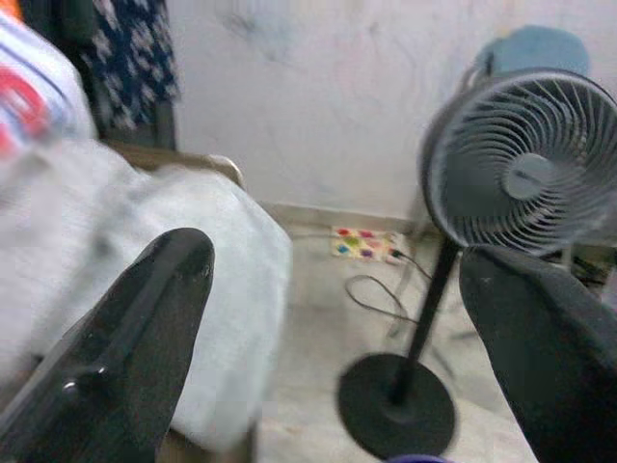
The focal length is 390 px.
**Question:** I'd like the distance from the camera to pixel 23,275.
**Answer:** It's about 6.1 inches away.

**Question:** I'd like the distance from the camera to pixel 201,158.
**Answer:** It's about 15.1 inches away.

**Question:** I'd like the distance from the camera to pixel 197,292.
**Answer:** It's about 3.6 inches away.

